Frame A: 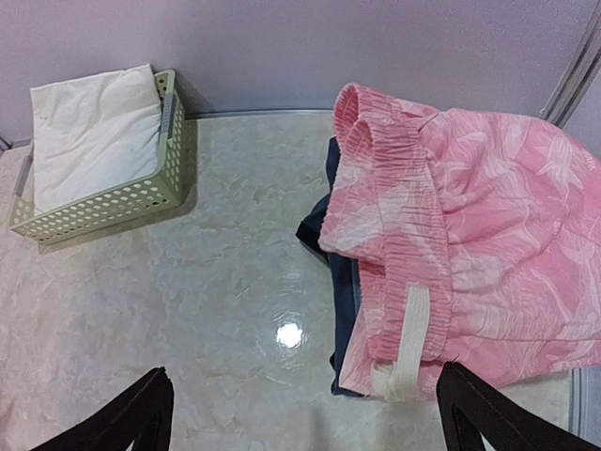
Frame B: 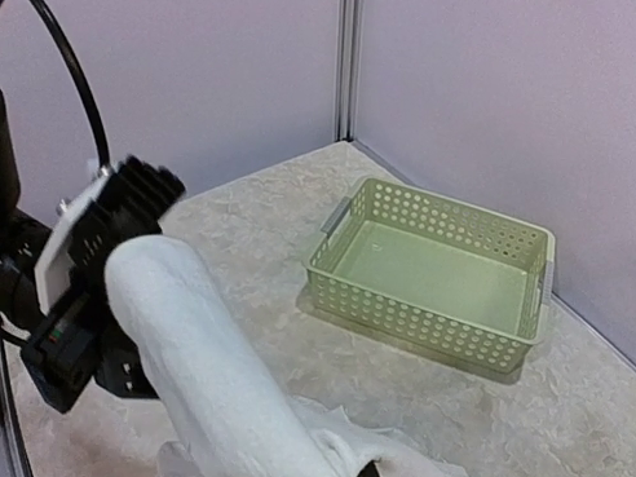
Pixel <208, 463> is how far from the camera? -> 3.4in from the camera.
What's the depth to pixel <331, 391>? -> Roughly 19.0in.
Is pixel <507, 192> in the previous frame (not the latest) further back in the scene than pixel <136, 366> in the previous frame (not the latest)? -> no
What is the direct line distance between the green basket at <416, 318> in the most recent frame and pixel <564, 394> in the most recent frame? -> Best guess: 8.5in.
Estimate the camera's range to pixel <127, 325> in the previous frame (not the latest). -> Approximately 13.2in.
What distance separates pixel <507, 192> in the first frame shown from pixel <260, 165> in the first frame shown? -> Somewhere around 12.0in.
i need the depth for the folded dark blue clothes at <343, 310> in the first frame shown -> It's 9.9in away.
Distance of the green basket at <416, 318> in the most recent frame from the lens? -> Maybe 19.2in.
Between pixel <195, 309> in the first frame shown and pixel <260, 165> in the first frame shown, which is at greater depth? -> The farther one is pixel <260, 165> in the first frame shown.
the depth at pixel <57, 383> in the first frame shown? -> Roughly 12.0in.
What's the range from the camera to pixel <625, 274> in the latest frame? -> 18.8in.
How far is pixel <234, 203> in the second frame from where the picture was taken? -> It's roughly 28.8in from the lens.
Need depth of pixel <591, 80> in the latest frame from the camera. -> About 16.9in from the camera.
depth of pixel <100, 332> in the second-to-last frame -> It's 13.2in away.
